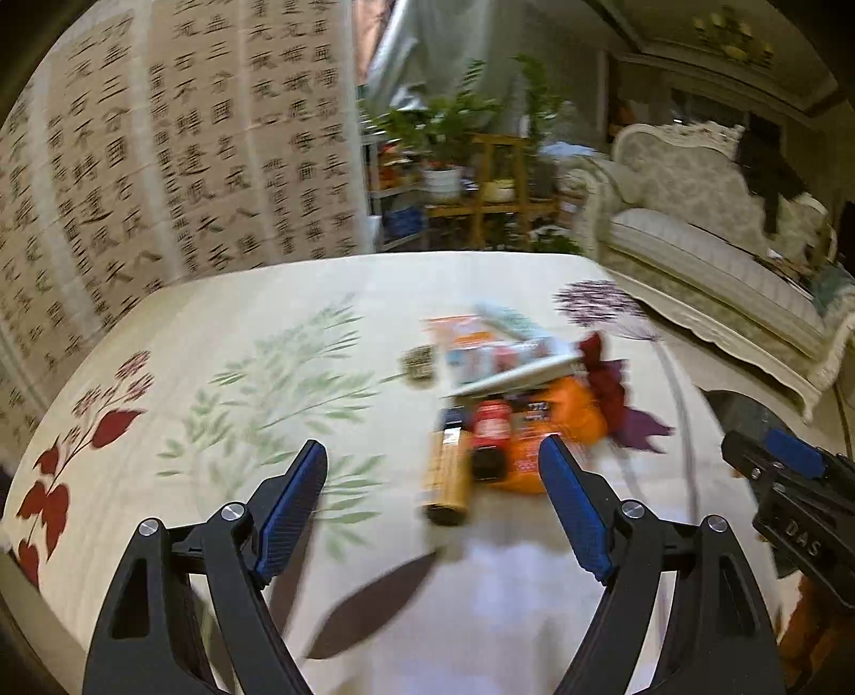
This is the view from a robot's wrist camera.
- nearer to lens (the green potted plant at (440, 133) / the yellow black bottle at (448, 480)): The yellow black bottle
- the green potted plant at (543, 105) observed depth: 37.3 inches
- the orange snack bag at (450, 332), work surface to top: 1.0 inches
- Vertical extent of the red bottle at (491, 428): 1.5 inches
